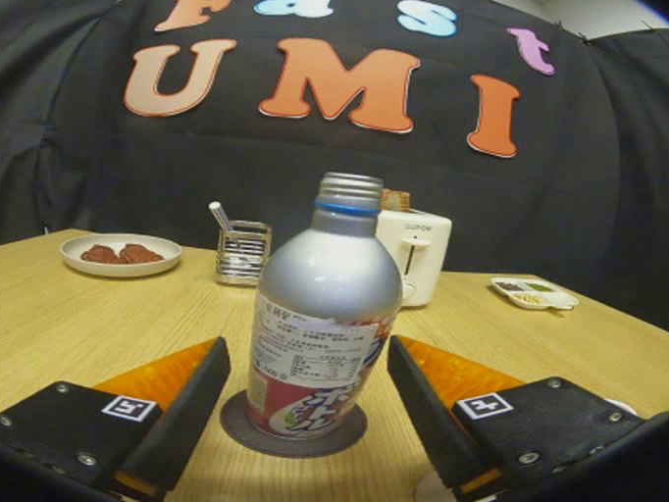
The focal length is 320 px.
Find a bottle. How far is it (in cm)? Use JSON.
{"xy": [324, 313], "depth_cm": 12.9}
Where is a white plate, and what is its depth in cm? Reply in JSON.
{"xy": [122, 253], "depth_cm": 47.9}
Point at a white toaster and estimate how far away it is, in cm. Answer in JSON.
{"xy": [415, 253], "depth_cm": 41.6}
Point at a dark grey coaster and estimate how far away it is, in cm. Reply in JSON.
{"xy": [251, 435], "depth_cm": 16.4}
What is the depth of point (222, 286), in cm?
46.3
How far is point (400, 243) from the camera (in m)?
0.42
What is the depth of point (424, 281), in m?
0.42
